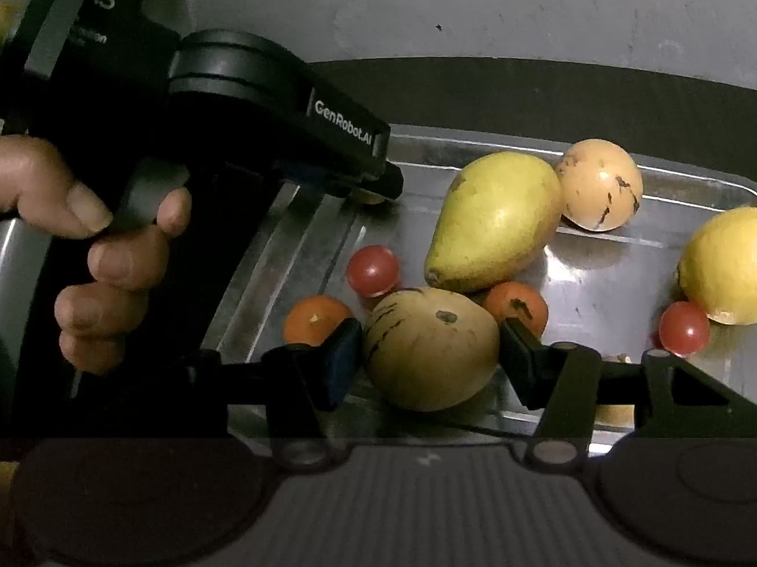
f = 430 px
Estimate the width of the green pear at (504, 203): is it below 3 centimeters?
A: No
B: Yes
A
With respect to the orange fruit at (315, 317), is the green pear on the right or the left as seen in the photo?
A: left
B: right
B
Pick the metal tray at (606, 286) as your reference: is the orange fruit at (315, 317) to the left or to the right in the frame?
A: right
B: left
B
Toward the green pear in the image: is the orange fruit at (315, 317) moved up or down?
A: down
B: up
B
